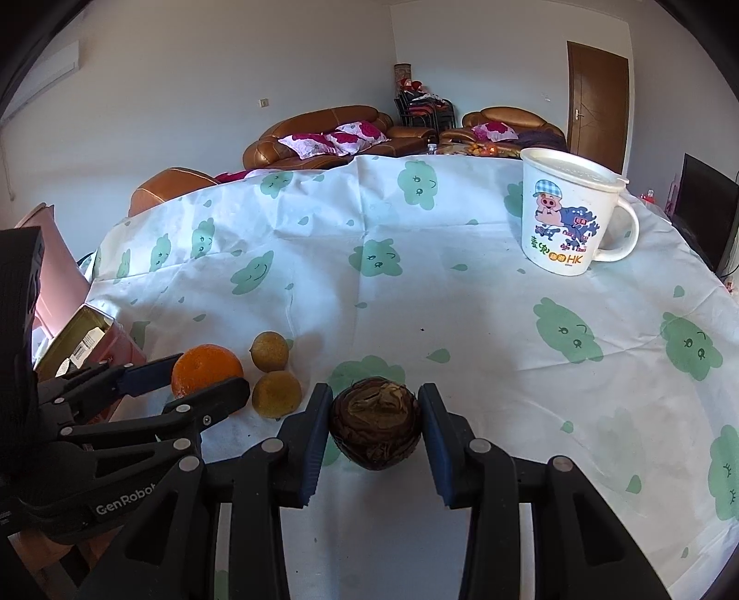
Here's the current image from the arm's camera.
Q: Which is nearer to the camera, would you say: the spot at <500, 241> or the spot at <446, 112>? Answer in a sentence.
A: Depth-wise, of the spot at <500, 241> and the spot at <446, 112>, the nearer is the spot at <500, 241>.
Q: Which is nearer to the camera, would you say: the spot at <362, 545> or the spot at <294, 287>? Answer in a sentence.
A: Depth-wise, of the spot at <362, 545> and the spot at <294, 287>, the nearer is the spot at <362, 545>.
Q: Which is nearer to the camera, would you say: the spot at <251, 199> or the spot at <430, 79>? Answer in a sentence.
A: Depth-wise, of the spot at <251, 199> and the spot at <430, 79>, the nearer is the spot at <251, 199>.
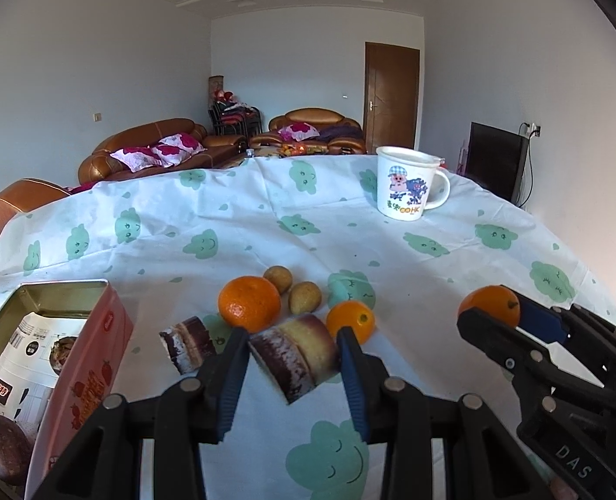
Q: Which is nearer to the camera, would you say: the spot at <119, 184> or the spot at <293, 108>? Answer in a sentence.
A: Depth-wise, of the spot at <119, 184> and the spot at <293, 108>, the nearer is the spot at <119, 184>.
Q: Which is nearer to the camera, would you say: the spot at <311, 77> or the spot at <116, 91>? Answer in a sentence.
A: Depth-wise, of the spot at <311, 77> and the spot at <116, 91>, the nearer is the spot at <116, 91>.
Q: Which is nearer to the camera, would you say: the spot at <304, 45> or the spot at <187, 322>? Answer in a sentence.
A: Depth-wise, of the spot at <304, 45> and the spot at <187, 322>, the nearer is the spot at <187, 322>.
